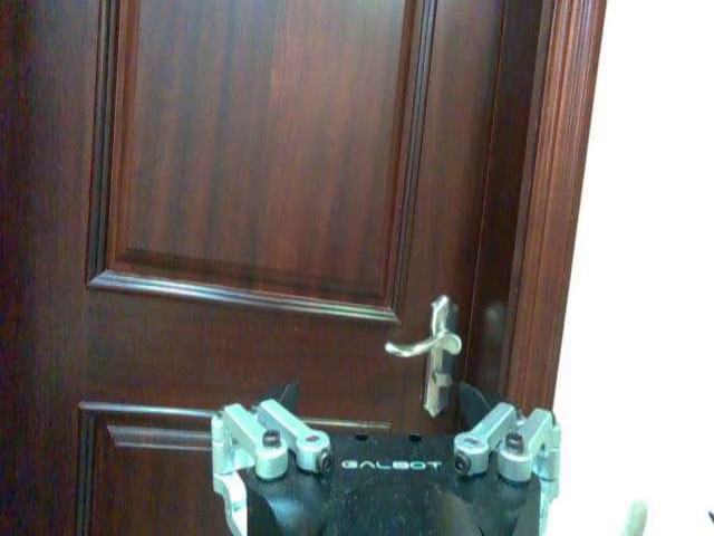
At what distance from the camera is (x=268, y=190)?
1.722 ft

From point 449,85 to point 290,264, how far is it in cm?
31.6

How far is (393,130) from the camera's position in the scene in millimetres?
549

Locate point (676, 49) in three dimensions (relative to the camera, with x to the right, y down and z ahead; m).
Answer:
(0.442, -0.236, 0.514)

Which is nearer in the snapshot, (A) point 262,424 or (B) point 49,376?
(A) point 262,424

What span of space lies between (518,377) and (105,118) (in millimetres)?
608

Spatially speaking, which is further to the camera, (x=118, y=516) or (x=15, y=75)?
(x=118, y=516)

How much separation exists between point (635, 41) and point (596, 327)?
0.30 metres

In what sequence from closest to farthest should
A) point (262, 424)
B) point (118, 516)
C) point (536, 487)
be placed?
point (536, 487) → point (262, 424) → point (118, 516)

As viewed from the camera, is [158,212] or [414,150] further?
[414,150]

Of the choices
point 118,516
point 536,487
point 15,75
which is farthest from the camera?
point 118,516

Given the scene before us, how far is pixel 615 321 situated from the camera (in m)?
0.53

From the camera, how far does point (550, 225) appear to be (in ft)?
1.58

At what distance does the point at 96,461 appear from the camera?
0.51 metres

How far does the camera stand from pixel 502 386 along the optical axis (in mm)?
503

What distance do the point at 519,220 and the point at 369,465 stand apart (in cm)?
42.5

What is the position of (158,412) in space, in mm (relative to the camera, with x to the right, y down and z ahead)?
(-292, 149, 514)

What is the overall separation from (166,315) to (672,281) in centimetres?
73.8

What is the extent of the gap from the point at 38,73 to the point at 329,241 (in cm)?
40.3

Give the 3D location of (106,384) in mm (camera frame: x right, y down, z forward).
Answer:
(-357, 116, 500)

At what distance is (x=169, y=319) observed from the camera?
50.7cm

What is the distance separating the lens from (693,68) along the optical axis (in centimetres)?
52.2

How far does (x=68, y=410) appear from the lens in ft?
1.62
